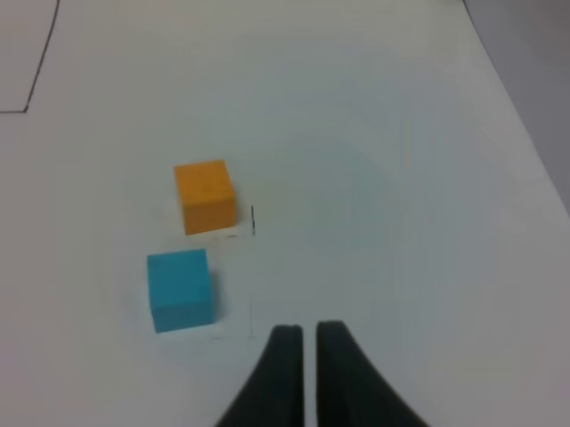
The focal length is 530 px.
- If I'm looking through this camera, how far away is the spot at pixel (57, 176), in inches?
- around 18.1 in
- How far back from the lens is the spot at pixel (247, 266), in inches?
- around 16.3 in
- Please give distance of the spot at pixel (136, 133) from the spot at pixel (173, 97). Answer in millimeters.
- around 61 mm
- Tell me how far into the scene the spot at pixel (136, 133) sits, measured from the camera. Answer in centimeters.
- around 49.7 cm
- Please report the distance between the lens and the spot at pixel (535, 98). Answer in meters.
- around 0.533 m
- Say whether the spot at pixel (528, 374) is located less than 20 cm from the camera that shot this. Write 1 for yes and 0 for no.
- 0
